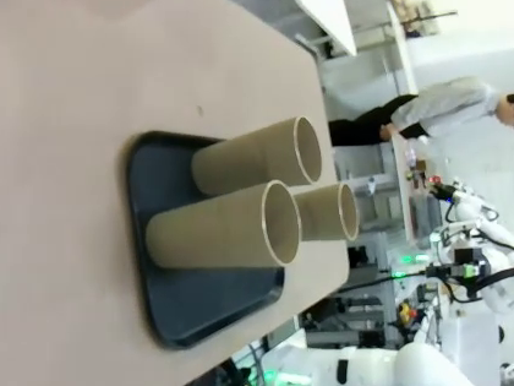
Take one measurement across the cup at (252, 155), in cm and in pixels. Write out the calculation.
Real size ≈ 16.9 cm
Opposite edges: (192, 163), (320, 148)
Size in pixels = √((320 - 192)² + (163 - 148)²) = 129 px
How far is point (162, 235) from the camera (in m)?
0.480
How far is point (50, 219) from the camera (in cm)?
39.2
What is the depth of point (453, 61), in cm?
333.0
